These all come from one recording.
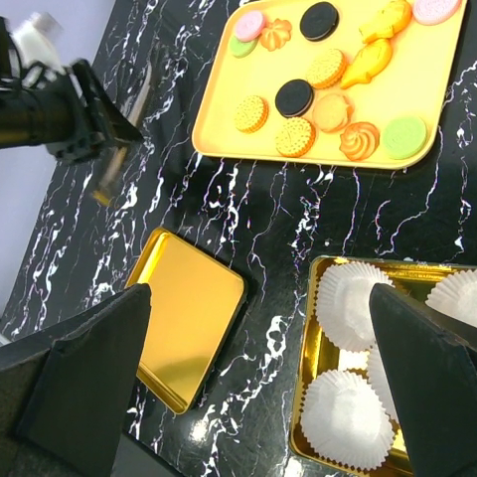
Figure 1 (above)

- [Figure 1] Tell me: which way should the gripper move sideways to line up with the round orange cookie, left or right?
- Right
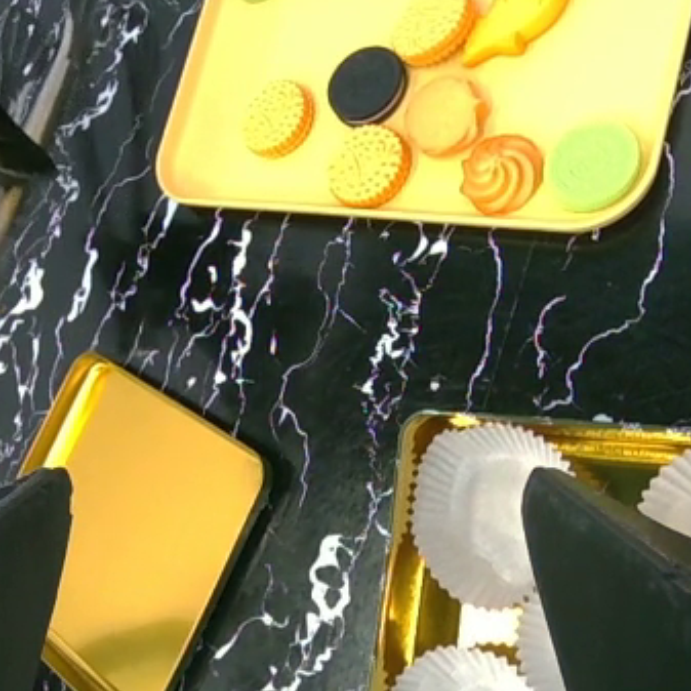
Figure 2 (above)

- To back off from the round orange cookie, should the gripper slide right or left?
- Left
